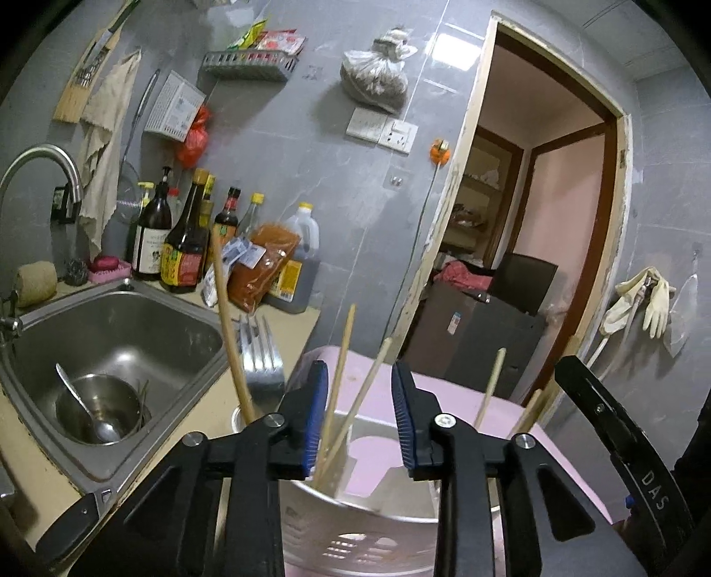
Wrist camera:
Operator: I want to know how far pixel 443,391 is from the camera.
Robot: 48.1 centimeters
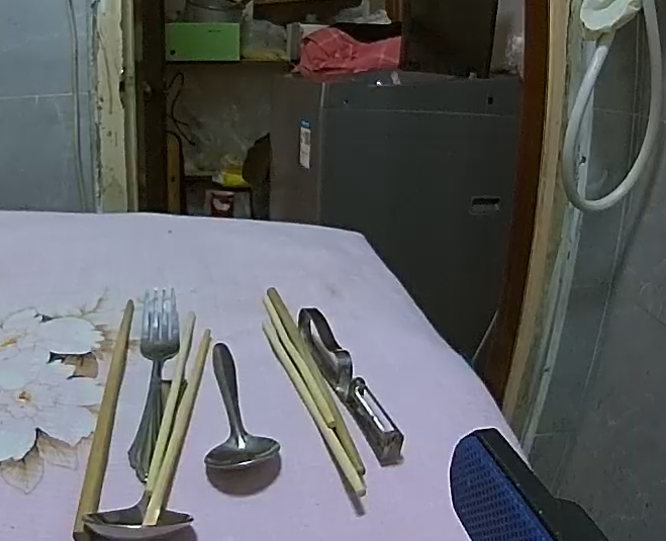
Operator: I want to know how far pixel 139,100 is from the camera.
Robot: 93.0 centimeters
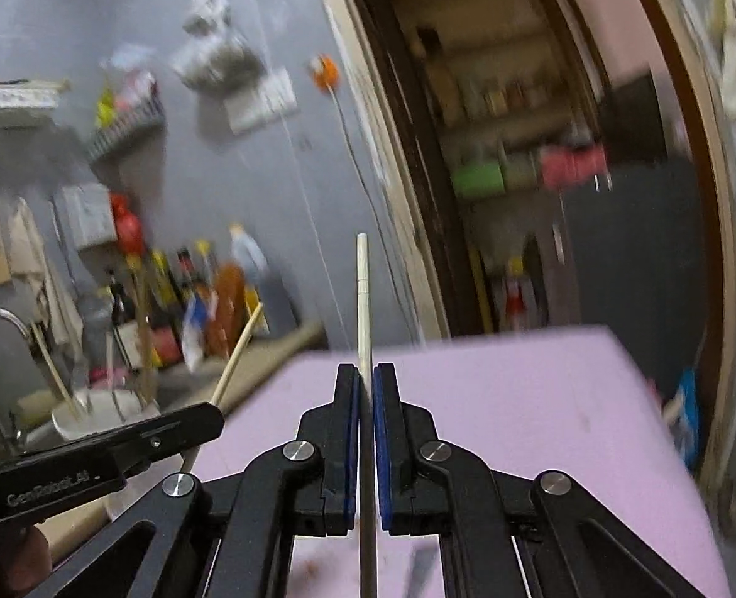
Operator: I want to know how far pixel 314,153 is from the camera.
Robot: 75.0 centimeters
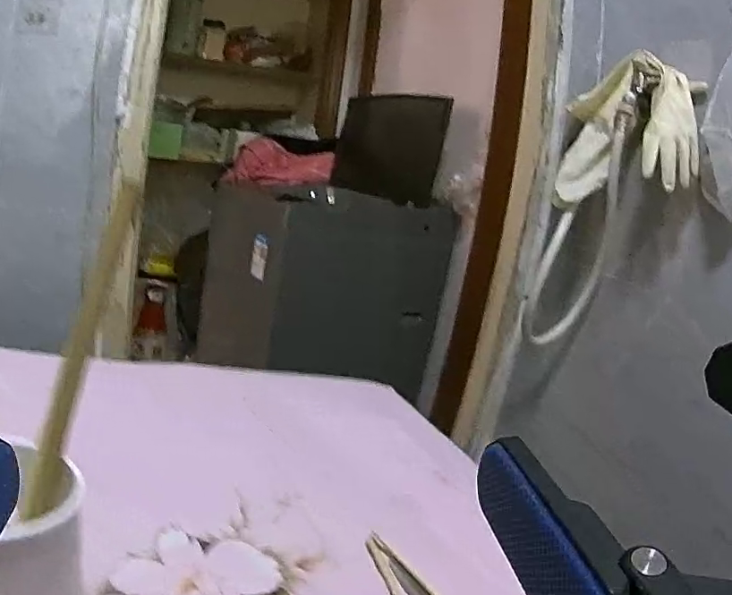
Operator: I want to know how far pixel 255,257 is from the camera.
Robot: 129.6 centimeters
